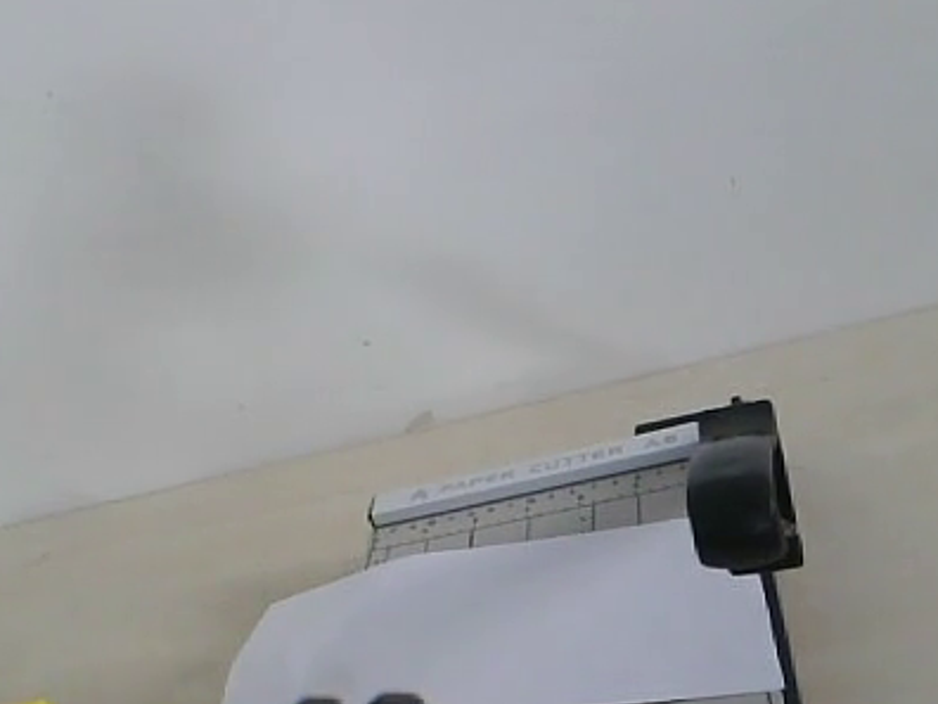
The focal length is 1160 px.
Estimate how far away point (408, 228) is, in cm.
66.4
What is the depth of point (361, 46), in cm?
61.0
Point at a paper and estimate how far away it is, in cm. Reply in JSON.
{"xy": [612, 617], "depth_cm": 45.3}
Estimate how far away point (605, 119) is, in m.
0.608
